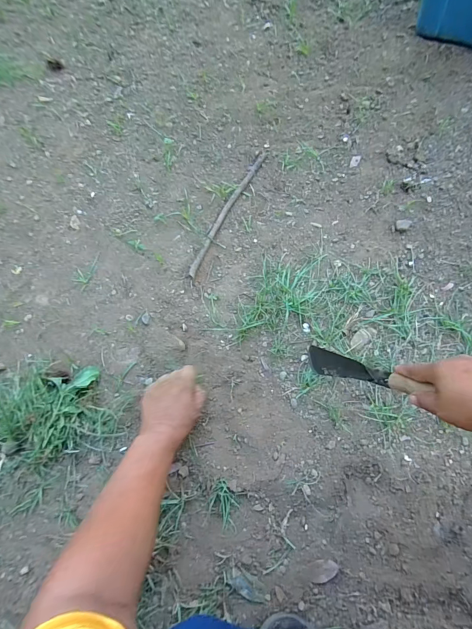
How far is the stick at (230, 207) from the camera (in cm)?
63.9
